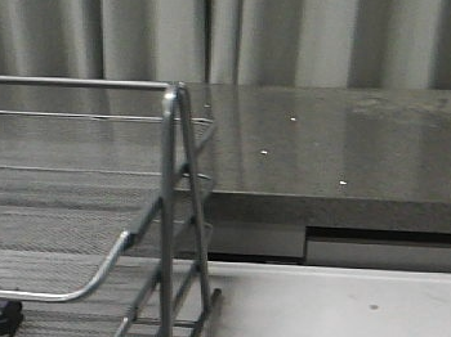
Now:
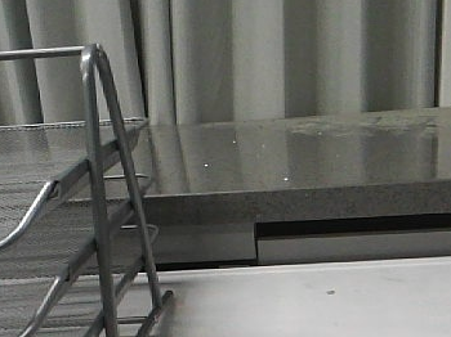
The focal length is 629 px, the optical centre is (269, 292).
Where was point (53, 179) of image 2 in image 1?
[130, 229]
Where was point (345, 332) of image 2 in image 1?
out of view
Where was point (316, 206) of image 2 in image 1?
[369, 216]
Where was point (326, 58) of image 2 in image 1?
[397, 25]
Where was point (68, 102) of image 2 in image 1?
[130, 51]
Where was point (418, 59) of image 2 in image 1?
out of view
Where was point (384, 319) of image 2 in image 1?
out of view
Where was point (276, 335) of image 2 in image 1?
out of view
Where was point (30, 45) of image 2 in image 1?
out of view
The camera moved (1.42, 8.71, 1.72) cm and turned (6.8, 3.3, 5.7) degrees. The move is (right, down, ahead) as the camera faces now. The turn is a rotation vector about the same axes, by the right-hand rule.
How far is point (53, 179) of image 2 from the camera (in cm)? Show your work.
In image 1: (130, 229)
Lens distortion: small
Without the rotation = (130, 229) rotated by (-6.8, -3.3, -5.7) degrees = (90, 319)
Shift in y = 319 − 179 = 140 px
Pixels from centre = 319 − 292 = 27 px
Depth = (focal length × move down − pixels from centre × move ahead) / shift = (629 × 8.71 − 27 × 1.72) / 140 = (5478.59 − 46.44) / 140 = 5432.15 / 140 = 38.8 cm
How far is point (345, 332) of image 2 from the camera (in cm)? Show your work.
In image 1: out of view, so can't triangulate
Depth by eye ≈ 57.4 cm
